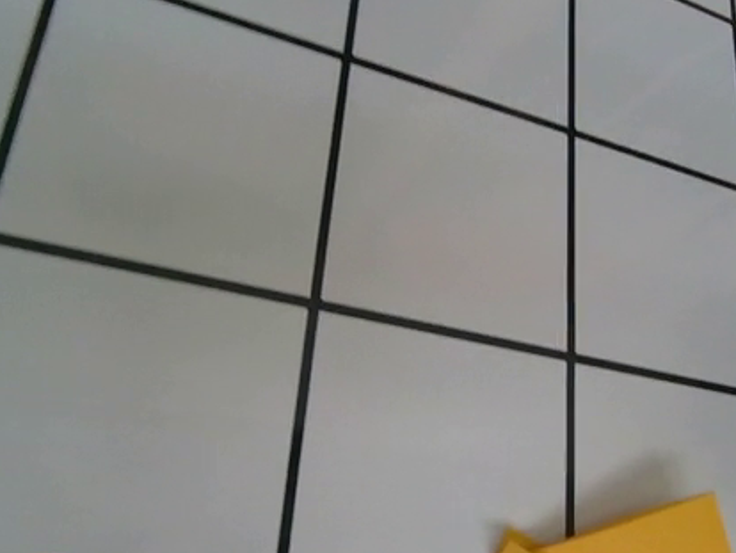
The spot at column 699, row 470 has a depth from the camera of 10.3 in.
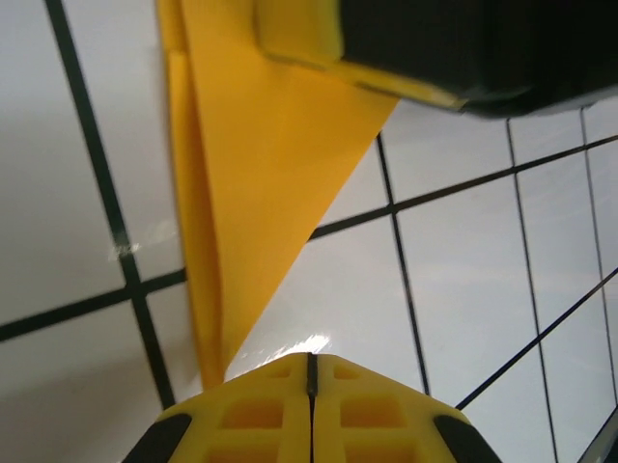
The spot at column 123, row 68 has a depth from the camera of 3.9 in.
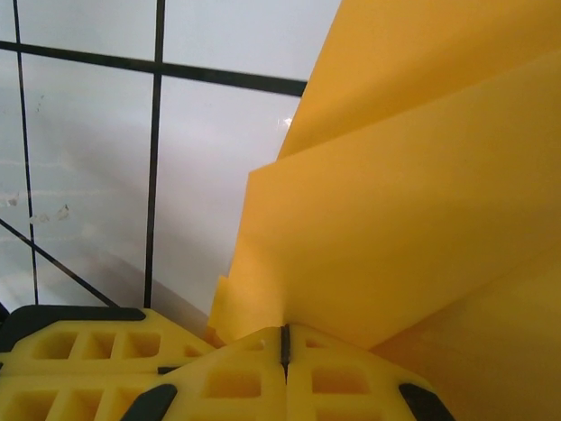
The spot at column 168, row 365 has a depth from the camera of 3.9 in.
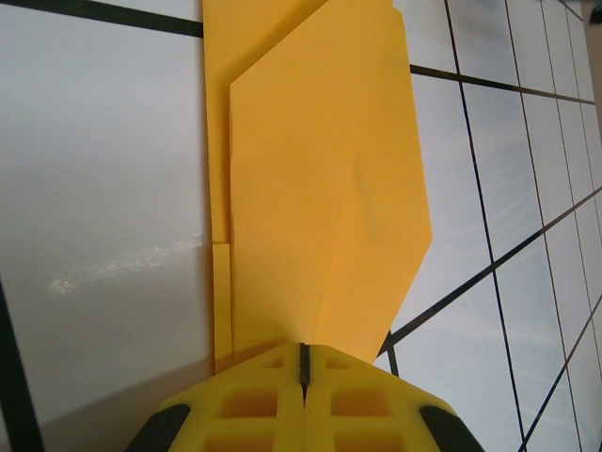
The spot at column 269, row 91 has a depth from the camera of 3.9 in.
